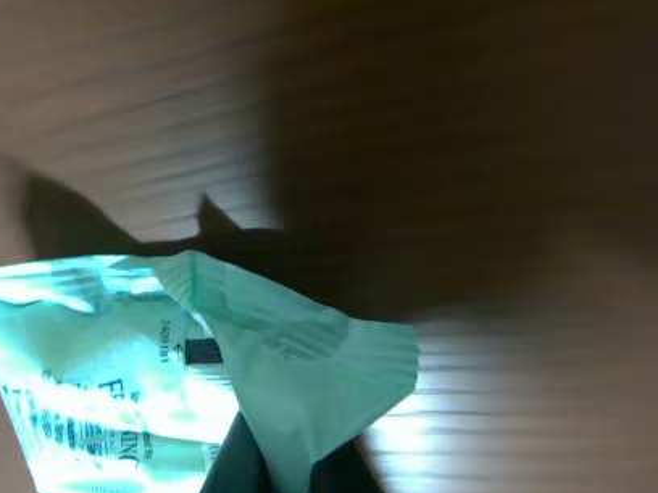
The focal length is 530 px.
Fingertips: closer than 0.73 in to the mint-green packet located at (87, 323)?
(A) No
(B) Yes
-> (A) No
